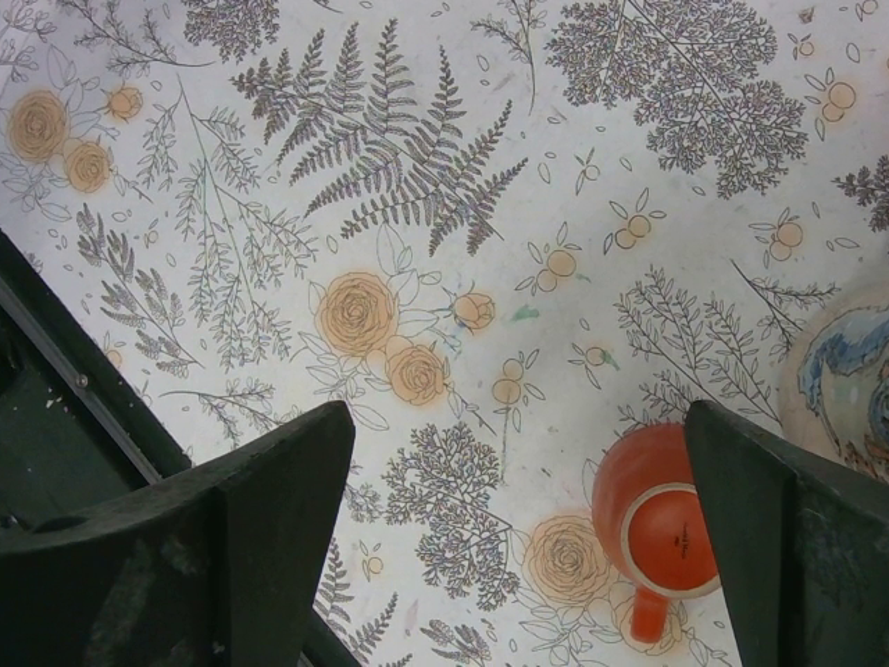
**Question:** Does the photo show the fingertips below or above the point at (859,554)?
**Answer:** Above.

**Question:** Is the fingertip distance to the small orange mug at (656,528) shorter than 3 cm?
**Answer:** No.

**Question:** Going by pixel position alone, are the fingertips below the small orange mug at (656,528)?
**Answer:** No.

